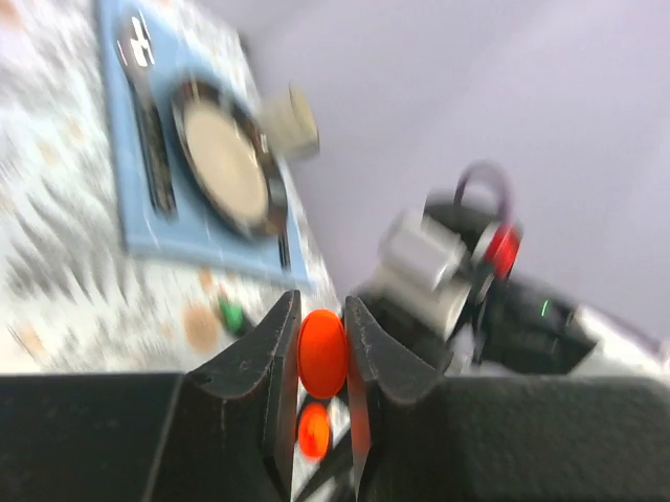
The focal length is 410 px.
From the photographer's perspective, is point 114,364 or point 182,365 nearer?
point 114,364

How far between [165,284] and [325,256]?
1.428ft

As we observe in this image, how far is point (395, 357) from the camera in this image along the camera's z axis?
88mm

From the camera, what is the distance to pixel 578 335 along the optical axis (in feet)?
1.001

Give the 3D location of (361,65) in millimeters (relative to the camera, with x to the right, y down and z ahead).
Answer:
(62, -340, 733)

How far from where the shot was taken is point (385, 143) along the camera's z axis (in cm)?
72.7

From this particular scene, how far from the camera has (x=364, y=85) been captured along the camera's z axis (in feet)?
2.407

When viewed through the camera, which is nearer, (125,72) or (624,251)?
(125,72)

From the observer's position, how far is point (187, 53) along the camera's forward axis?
0.521 metres

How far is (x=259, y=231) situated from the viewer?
0.507 m

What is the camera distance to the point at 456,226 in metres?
0.281

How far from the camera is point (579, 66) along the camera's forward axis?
620 millimetres

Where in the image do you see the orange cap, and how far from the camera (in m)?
(321,356), 0.121 m

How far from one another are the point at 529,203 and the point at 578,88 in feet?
0.610

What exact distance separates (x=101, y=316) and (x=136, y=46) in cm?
28.4

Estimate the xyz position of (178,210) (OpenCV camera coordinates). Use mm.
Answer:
(-147, -44, 406)

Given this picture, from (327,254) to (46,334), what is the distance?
0.550 metres

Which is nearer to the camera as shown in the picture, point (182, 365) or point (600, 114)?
point (182, 365)
